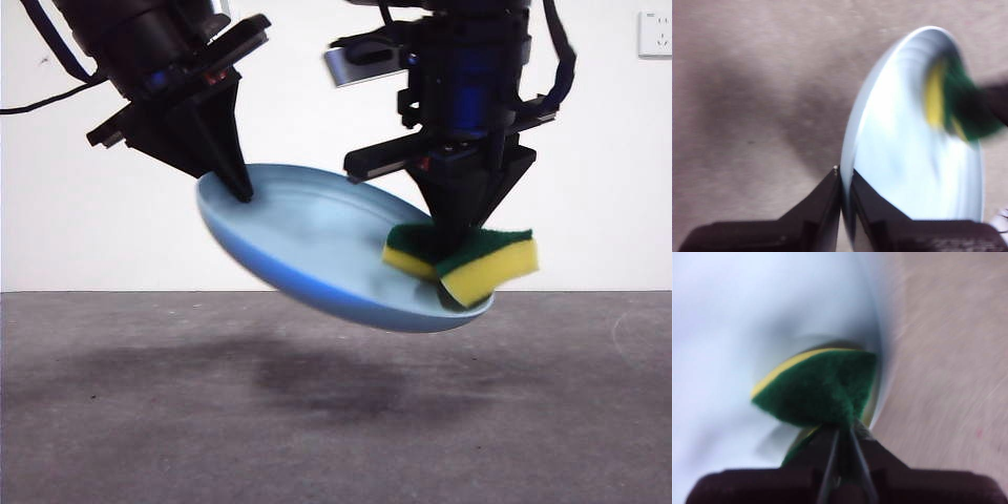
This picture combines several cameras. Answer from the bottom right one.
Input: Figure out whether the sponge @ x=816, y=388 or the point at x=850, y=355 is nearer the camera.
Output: sponge @ x=816, y=388
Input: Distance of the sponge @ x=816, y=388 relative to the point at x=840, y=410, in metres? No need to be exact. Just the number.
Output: 0.02
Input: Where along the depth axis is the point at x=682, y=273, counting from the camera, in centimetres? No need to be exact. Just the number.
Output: 19
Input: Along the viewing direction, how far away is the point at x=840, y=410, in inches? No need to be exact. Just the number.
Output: 5
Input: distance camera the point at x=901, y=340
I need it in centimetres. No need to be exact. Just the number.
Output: 26
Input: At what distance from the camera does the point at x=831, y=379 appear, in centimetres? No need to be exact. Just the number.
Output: 15
